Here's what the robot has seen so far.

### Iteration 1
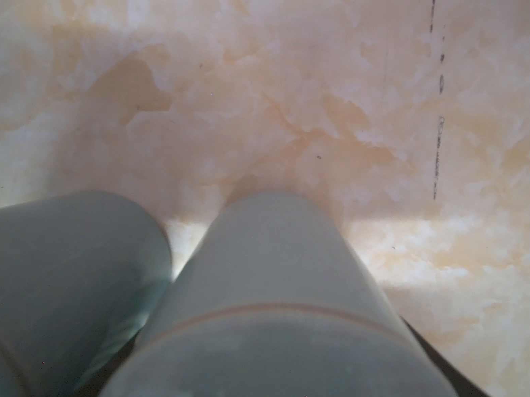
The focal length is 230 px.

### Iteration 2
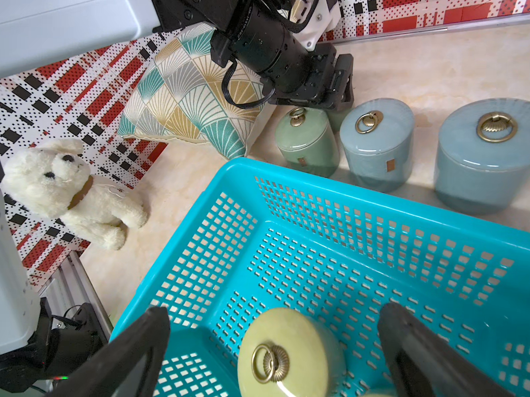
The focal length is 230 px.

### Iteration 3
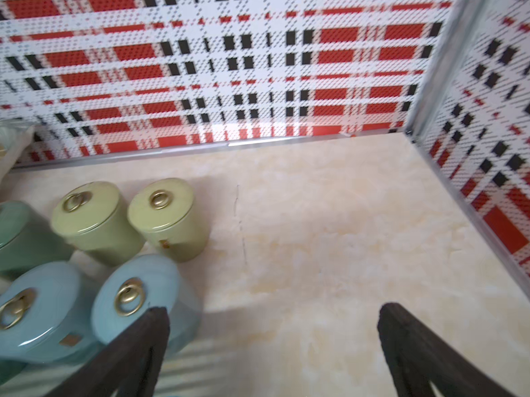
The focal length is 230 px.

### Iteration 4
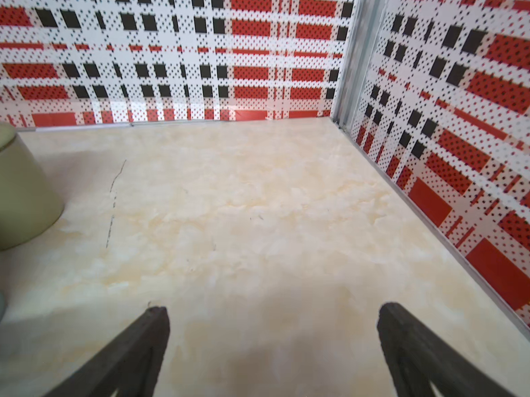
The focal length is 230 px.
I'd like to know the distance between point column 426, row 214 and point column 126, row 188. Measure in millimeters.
432 mm

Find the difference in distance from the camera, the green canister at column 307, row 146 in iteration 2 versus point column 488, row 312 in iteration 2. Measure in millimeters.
102 mm

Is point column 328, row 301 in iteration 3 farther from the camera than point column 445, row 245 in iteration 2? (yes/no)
Yes

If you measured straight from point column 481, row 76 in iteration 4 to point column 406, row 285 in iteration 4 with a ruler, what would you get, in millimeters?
246 mm

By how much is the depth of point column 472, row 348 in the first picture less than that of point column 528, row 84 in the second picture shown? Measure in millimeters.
144 mm

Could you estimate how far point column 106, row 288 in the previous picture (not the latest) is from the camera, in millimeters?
234 mm

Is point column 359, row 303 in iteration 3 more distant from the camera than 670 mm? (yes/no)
No

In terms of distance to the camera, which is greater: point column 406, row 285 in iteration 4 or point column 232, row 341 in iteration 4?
Point column 406, row 285 in iteration 4

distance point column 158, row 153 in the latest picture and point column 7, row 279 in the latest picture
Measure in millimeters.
211 mm

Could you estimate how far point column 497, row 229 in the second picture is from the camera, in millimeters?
150 mm

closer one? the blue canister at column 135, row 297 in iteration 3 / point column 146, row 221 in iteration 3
The blue canister at column 135, row 297 in iteration 3

